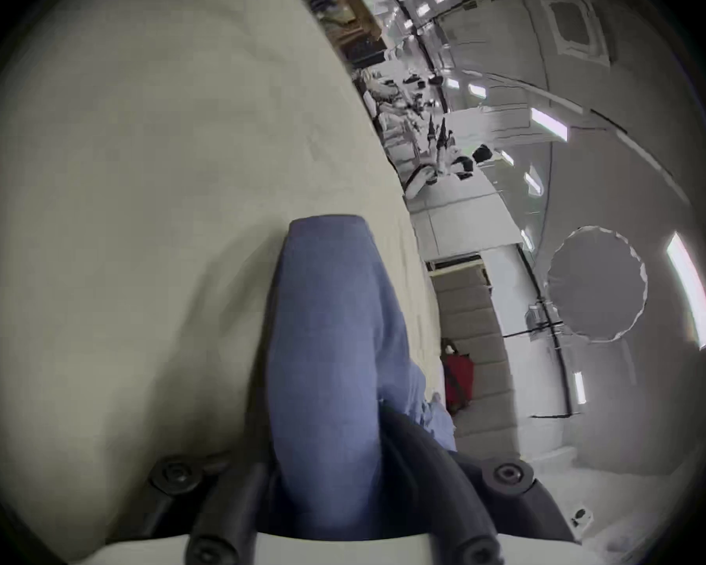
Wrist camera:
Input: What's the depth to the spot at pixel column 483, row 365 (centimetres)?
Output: It's roughly 94.3 centimetres from the lens.
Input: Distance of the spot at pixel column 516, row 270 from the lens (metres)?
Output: Looks like 6.262 metres.
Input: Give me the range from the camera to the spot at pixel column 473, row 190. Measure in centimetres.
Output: Estimated at 313.8 centimetres.
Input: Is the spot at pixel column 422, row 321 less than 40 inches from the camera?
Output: yes
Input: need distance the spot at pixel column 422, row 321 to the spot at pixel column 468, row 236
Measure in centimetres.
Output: Just about 275.0 centimetres.
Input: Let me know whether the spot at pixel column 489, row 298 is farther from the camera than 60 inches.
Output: no
